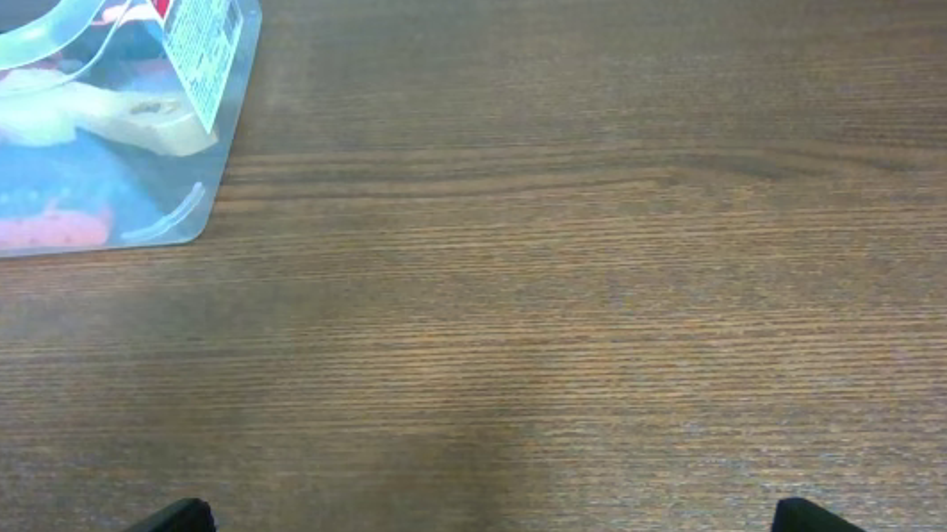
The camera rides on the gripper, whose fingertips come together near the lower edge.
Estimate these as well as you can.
left or right from the gripper to the container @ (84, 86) = left
the container vertical displacement from TCP boresight, wrist camera (inches) = up: 2.4
